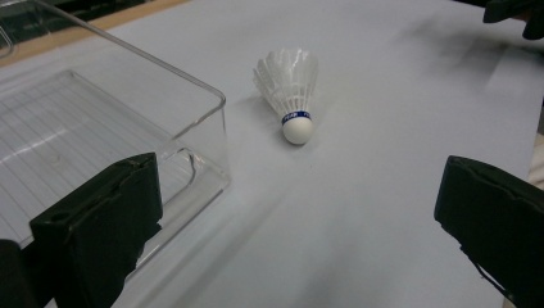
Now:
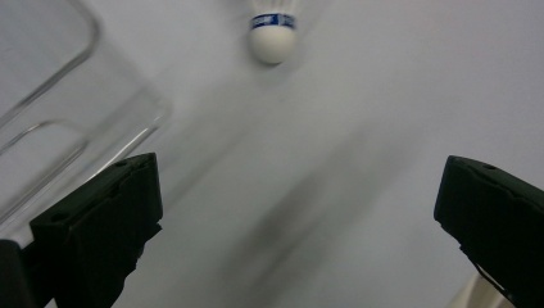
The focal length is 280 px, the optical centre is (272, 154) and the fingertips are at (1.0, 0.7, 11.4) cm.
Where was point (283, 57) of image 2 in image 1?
[307, 139]
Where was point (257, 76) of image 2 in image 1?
[290, 154]
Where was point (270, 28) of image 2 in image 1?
[297, 119]
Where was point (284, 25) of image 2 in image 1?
[305, 116]
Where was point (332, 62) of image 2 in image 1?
[340, 141]
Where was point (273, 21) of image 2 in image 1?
[298, 115]
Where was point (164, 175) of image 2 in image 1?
[227, 228]
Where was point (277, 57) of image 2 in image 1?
[303, 138]
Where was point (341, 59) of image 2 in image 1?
[345, 139]
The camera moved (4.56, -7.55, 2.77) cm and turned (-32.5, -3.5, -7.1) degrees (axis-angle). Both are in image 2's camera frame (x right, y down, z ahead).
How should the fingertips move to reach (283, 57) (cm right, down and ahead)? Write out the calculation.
Match in image 1: (307, 139)
Lens distortion: small
Corrected for the turn = (307, 139) rotated by (32.5, 3.5, 7.1) degrees = (348, -40)
Shift in y = -40 - 57 = -97 px
Pixels from centre = -40 - 154 = -194 px
Depth = (focal length · move down - pixels from centre · move ahead) / shift = (280 · (-7.55) - (-194) · 2.77) / (-97) = (-2114 - (-537.38)) / (-97) = -1576.62 / (-97) = 16.3 cm
Right of the camera = (x - centre x) · depth / focal length = (283 - 272) · 16.3 / 280 = 0.6 cm
Down from the camera = (y - centre y) · depth / focal length = (57 - 154) · 16.3 / 280 = -5.6 cm
Offset = (right, down, depth) - fingertips = (0.6, -5.6, 16.3) - (1.0, 0.7, 11.4) = (-0.4, -6.3, 4.9) cm
Between the fingers? no
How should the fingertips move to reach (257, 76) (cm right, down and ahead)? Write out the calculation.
Match in image 1: (290, 154)
Lens distortion: small
Corrected for the turn = (290, 154) rotated by (32.5, 3.5, 7.1) degrees = (324, -20)
Shift in y = -20 - 76 = -96 px
Pixels from centre = -20 - 154 = -174 px
Depth = (focal length · move down - pixels from centre · move ahead) / shift = (280 · (-7.55) - (-174) · 2.77) / (-96) = (-2114 - (-481.98)) / (-96) = -1632.02 / (-96) = 17.0 cm
Right of the camera = (x - centre x) · depth / focal length = (257 - 272) · 17.0 / 280 = -0.9 cm
Down from the camera = (y - centre y) · depth / focal length = (76 - 154) · 17.0 / 280 = -4.7 cm
Offset = (right, down, depth) - fingertips = (-0.9, -4.7, 17.0) - (1.0, 0.7, 11.4) = (-1.9, -5.4, 5.6) cm
Between the fingers? no
